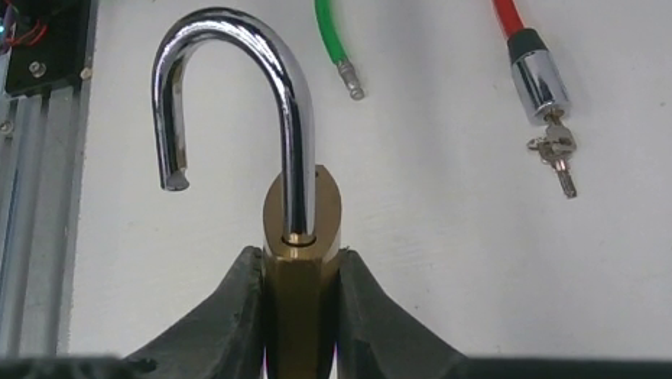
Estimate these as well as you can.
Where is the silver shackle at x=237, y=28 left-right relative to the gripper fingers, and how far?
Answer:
0.011 m to the left.
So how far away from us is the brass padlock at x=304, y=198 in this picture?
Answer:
Roughly 0.103 m.
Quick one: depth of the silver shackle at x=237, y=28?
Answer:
Roughly 0.099 m.
